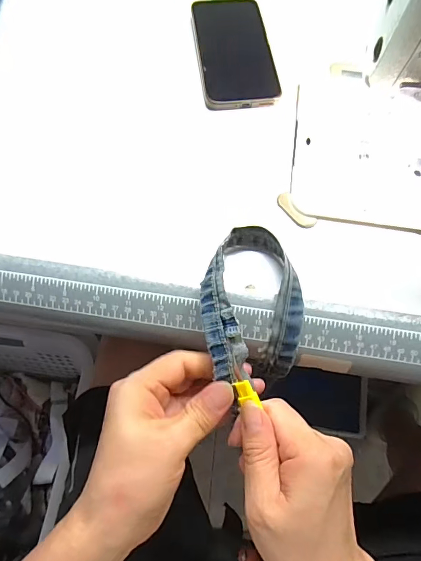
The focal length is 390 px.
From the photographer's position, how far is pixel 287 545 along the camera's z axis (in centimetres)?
22.2

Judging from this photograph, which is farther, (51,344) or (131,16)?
(51,344)

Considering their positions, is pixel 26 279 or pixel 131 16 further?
pixel 131 16

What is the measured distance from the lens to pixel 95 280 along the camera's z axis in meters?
0.30

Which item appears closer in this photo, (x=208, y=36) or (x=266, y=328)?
(x=266, y=328)

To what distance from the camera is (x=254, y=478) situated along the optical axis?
0.24m

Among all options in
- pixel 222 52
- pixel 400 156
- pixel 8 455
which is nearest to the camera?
pixel 400 156

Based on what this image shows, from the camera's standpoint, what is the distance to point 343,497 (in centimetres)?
23.8

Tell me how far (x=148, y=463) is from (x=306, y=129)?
0.32m

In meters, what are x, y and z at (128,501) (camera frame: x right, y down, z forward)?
(-0.046, 0.124, 0.214)

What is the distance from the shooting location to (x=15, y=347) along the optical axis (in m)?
0.81

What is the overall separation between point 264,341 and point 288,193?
133 mm

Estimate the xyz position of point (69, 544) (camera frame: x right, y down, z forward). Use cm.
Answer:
(-7.9, 14.8, 21.4)

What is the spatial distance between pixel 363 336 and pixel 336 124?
8.46 inches

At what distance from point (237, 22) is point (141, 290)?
1.094ft

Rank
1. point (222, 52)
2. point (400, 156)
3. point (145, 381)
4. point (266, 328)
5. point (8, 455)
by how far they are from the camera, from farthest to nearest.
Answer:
point (8, 455) → point (222, 52) → point (400, 156) → point (266, 328) → point (145, 381)

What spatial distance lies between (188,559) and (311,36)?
0.56 m

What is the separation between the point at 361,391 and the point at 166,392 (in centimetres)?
79.1

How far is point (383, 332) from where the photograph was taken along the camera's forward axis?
291mm

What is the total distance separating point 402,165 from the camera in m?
0.36

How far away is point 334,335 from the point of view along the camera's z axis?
294mm

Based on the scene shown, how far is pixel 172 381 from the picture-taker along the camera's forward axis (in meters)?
0.27

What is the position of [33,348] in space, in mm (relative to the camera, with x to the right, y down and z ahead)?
(-365, 141, 795)
